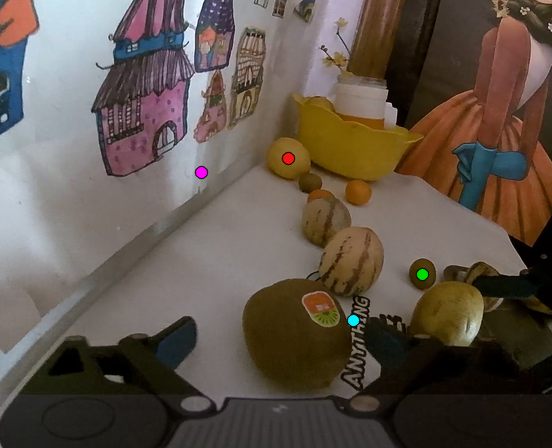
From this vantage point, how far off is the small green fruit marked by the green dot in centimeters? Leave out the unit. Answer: 24.3
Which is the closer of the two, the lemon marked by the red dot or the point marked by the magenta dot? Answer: point marked by the magenta dot
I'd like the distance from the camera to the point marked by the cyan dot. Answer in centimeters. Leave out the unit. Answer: 20.1
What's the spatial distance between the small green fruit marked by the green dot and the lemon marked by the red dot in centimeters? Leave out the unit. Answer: 22.0
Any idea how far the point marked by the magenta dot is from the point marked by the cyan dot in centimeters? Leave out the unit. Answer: 17.1
